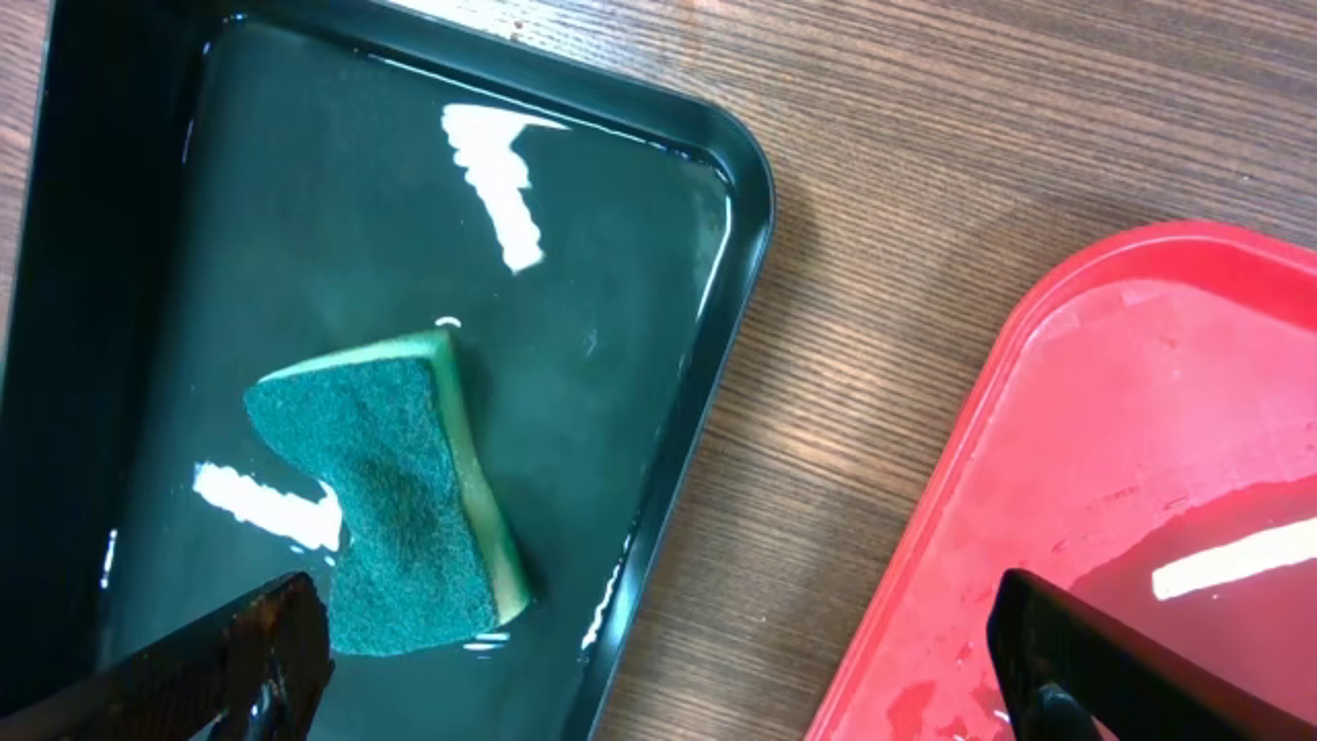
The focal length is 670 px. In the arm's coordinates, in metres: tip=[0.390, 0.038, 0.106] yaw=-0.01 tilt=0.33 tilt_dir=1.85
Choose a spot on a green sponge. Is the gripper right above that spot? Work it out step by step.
Green sponge: at (402, 495)
Going straight down, the gripper lands at: (693, 432)
Gap right in the picture ~ -0.082 m
Gap up in the picture ~ -0.016 m
Picture right, in the arm's axes = (cos(yaw), sin(yaw)) = (cos(-0.01), sin(-0.01)) = (1.000, -0.010)
Picture up, in the arm's axes = (-sin(yaw), cos(yaw)) = (0.010, 1.000)
Move = gap right * picture right + gap up * picture up = -0.082 * (1.000, -0.010) + (-0.016) * (0.010, 1.000) = (-0.082, -0.015) m
Goal = tip + move = (0.390, 0.038) + (-0.082, -0.015) = (0.308, 0.023) m
Distance to move = sqrt((-0.082)**2 + (-0.015)**2) = 0.083 m
Lined up (within 0.02 m)? 0.083 >= 0.02, so no
